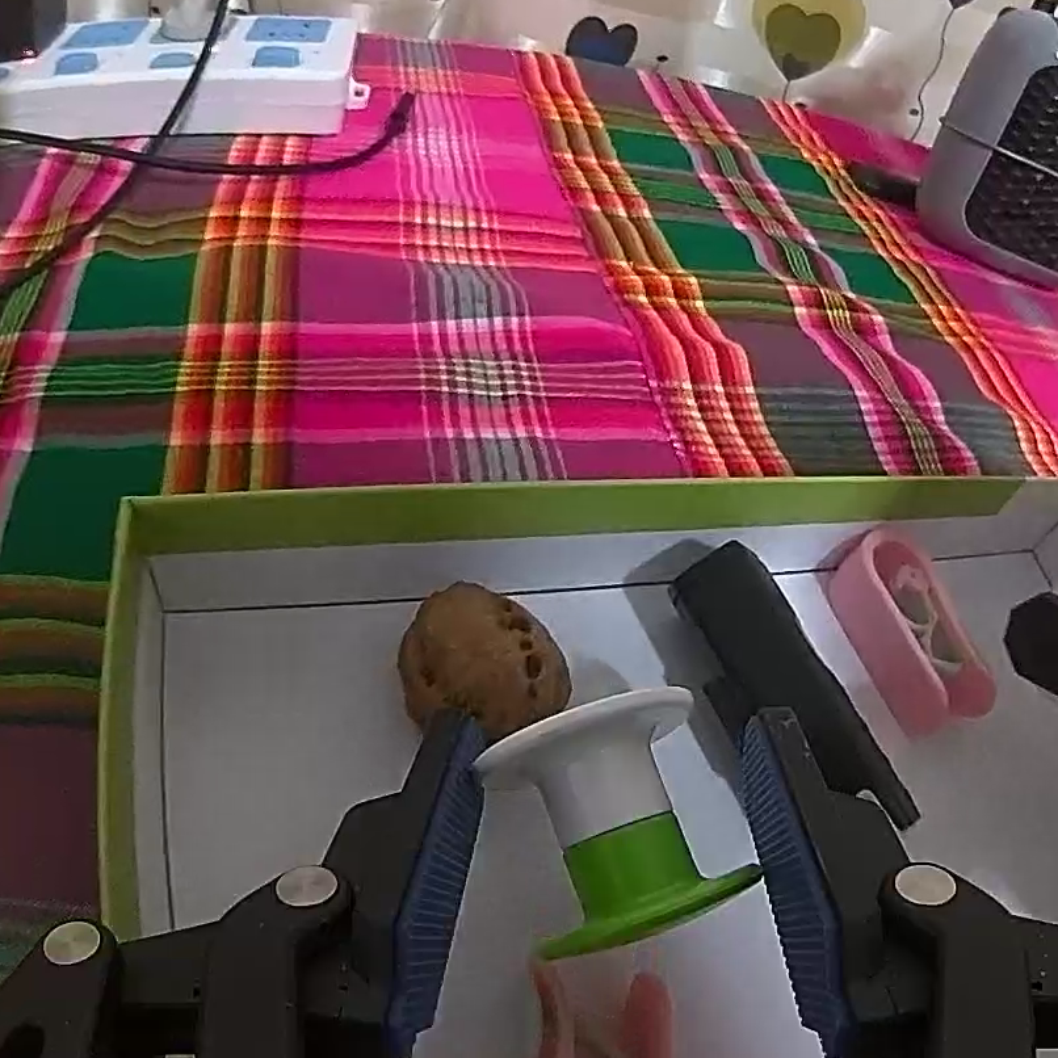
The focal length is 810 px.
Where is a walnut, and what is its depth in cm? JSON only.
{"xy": [482, 666], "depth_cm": 13.0}
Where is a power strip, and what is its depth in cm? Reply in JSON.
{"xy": [169, 71], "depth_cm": 22.9}
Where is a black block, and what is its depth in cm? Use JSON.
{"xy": [784, 672], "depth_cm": 14.7}
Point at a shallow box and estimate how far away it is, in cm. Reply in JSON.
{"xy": [141, 554], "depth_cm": 12.1}
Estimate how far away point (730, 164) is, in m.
0.341
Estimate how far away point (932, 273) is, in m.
0.336
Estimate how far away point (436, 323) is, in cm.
21.4
